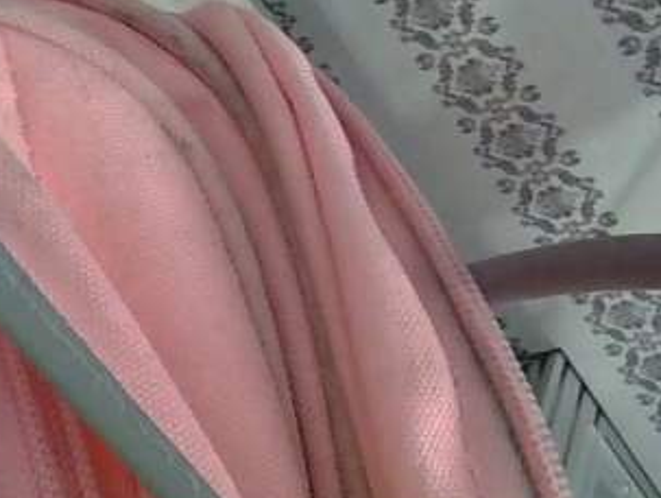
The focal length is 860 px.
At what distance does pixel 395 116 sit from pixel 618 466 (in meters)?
0.377

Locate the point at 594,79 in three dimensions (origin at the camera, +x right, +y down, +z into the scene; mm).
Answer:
(185, -119, 625)

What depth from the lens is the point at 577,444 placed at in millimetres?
741

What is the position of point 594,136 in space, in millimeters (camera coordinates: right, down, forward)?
(192, -82, 649)

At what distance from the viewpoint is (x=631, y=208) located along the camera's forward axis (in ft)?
2.197

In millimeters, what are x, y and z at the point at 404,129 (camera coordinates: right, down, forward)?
(58, -95, 701)

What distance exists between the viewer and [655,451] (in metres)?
0.798

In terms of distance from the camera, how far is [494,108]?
66.4 cm

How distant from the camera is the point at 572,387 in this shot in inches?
30.22

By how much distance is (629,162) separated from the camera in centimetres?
65.0

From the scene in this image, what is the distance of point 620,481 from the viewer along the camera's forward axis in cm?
78.2

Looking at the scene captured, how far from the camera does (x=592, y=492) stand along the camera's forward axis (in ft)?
2.409

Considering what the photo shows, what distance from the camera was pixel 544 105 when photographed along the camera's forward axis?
0.650 meters
